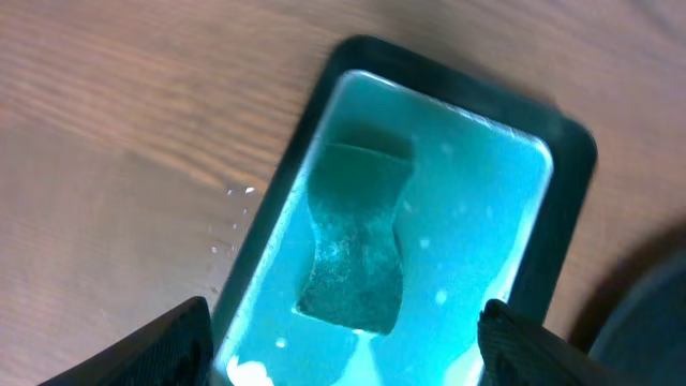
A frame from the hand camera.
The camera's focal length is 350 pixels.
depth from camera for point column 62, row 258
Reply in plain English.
From the lens, point column 62, row 258 is about 0.248 m away.
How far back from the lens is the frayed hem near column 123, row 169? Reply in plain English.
I can't spot any frayed hem.
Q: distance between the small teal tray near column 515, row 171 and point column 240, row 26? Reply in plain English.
The small teal tray near column 515, row 171 and point column 240, row 26 sit about 0.238 m from each other.
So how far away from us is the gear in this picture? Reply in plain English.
I can't answer that: there isn't a gear in the photo.
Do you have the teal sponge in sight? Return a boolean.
True
